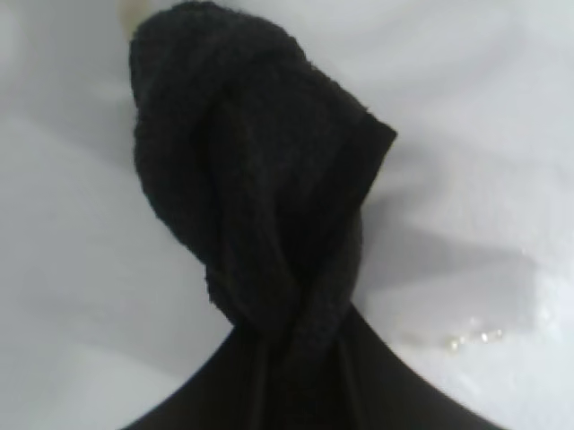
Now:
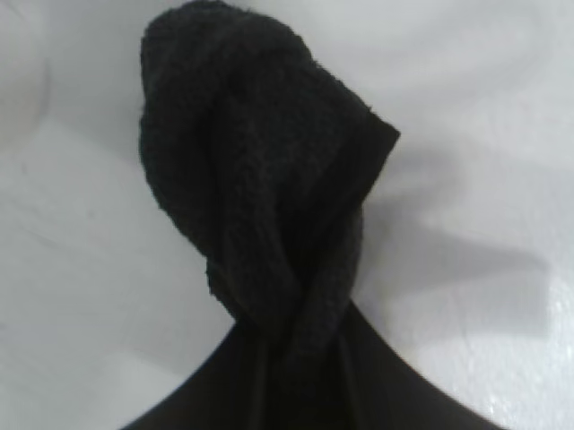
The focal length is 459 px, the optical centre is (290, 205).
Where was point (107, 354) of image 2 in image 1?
[3, 216]
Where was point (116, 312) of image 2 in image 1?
[7, 173]
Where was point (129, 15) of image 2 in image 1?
out of view
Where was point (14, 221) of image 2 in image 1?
out of view
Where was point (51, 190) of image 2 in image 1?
out of view
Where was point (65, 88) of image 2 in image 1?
out of view
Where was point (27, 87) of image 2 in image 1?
out of view
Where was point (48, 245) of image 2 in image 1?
out of view
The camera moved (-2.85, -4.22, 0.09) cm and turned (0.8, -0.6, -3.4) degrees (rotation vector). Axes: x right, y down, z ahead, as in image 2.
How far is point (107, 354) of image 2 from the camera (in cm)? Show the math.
In image 1: (3, 216)
Lens distortion: small
Without the rotation = (3, 216) rotated by (-0.8, 0.6, 3.4) degrees = (9, 206)
Parallax in y = 206 − 354 = -148 px
Pixels from centre = 206 − 205 = 1 px
Depth = (focal length × move down − pixels from centre × move ahead) ÷ parallax = (459 × (-4.22) − 1 × 0.09) ÷ (-148) = (-1936.98 − 0.09) ÷ (-148) = -1937.07 ÷ (-148) = 13.1 cm
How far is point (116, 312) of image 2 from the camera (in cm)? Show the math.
In image 1: (7, 173)
Lens distortion: small
Without the rotation = (7, 173) rotated by (-0.8, 0.6, 3.4) degrees = (16, 163)
Parallax in y = 163 − 312 = -149 px
Pixels from centre = 163 − 205 = -42 px
Depth = (focal length × move down − pixels from centre × move ahead) ÷ parallax = (459 × (-4.22) − (-42) × 0.09) ÷ (-149) = (-1936.98 − (-3.78)) ÷ (-149) = -1933.2 ÷ (-149) = 13.0 cm
